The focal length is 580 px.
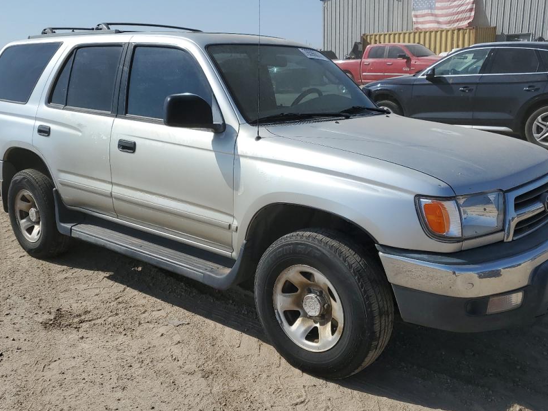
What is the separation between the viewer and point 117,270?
196 inches

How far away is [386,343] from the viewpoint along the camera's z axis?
301 cm

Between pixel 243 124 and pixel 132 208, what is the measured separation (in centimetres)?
118

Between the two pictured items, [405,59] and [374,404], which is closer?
[374,404]

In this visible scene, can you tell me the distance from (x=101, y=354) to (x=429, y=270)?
2.07 meters

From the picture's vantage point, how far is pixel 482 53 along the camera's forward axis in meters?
9.67

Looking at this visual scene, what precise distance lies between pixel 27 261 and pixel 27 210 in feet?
1.55

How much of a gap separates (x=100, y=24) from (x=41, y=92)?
2.57 feet

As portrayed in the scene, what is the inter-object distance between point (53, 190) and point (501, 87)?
24.0 feet

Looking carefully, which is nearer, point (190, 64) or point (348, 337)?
point (348, 337)

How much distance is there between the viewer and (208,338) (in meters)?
3.74

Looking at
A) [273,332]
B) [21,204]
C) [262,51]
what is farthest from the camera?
[21,204]

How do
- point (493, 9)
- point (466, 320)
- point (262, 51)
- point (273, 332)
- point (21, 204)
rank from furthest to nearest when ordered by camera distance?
point (493, 9), point (21, 204), point (262, 51), point (273, 332), point (466, 320)

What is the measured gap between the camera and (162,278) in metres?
4.76

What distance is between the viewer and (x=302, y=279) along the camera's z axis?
126 inches

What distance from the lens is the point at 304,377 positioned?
3271 millimetres

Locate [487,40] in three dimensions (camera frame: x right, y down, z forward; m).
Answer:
(9.17, -7.09, 24.89)

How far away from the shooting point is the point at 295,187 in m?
3.09

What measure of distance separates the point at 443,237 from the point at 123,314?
2417 mm

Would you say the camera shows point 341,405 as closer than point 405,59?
Yes

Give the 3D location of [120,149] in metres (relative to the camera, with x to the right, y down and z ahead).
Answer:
(-1.07, -0.39, 4.02)

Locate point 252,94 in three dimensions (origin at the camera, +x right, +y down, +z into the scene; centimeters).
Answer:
(-14, -72, 369)

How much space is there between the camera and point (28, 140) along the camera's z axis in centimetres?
480
